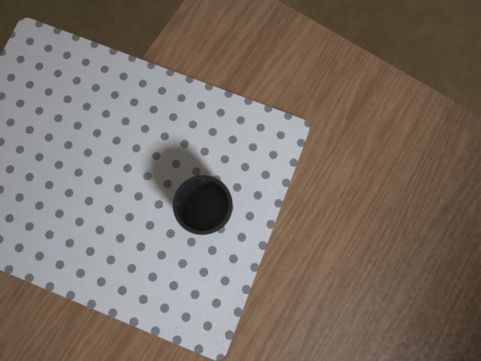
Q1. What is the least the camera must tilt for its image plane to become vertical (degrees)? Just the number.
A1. 82

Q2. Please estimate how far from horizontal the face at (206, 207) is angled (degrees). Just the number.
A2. 0

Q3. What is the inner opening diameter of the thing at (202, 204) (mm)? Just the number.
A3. 45

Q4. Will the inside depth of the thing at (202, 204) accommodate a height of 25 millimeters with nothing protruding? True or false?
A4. True

